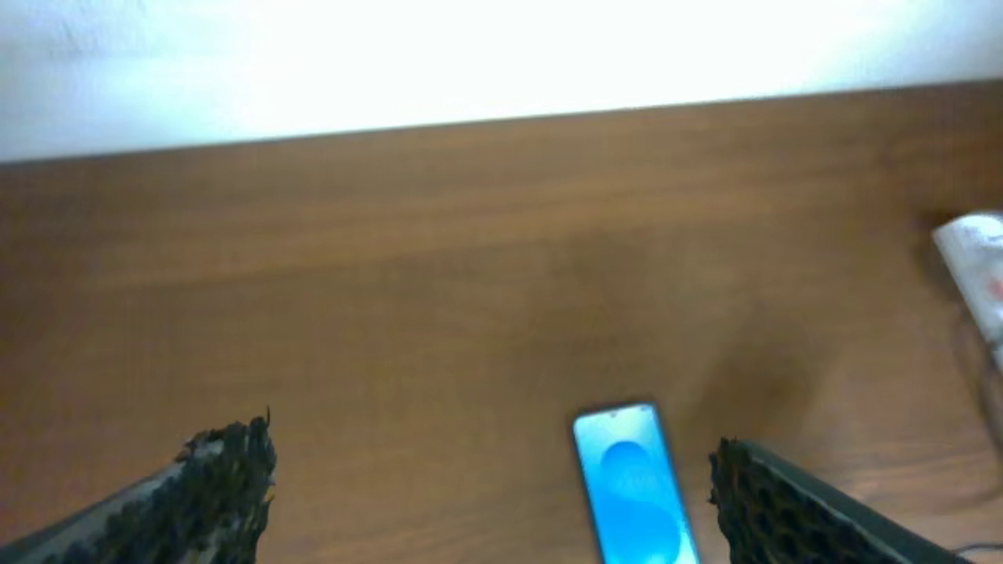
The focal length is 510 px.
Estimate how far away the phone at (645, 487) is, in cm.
43.5
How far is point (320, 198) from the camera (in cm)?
50.6
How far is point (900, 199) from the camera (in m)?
0.56
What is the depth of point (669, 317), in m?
0.49
